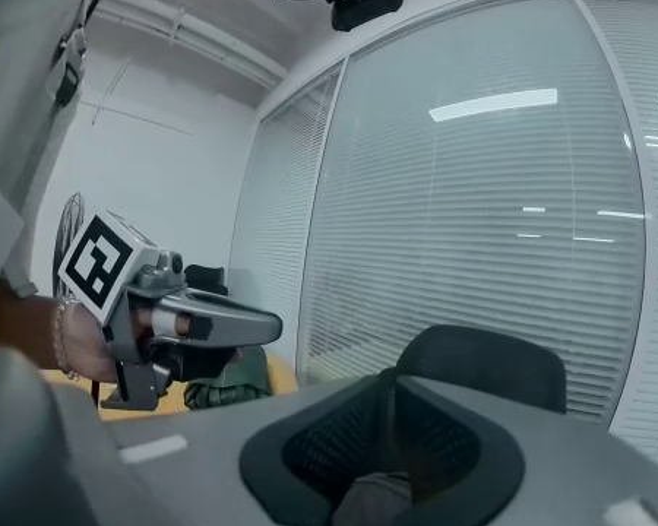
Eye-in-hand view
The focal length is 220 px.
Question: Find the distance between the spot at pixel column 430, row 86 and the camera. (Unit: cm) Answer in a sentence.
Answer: The spot at pixel column 430, row 86 lies at roughly 59.2 cm from the camera.

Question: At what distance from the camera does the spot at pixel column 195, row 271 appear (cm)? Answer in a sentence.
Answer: Seen from the camera, the spot at pixel column 195, row 271 lies at a depth of 182.4 cm.

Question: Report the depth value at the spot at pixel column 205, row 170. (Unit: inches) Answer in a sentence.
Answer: From where the picture was taken, the spot at pixel column 205, row 170 is about 71.8 in away.

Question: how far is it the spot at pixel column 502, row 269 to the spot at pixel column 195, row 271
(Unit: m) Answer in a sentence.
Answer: The distance of the spot at pixel column 502, row 269 from the spot at pixel column 195, row 271 is about 2.087 m.

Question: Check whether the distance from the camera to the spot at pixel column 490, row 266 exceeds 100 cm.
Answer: no

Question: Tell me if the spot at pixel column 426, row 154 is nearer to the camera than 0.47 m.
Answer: no

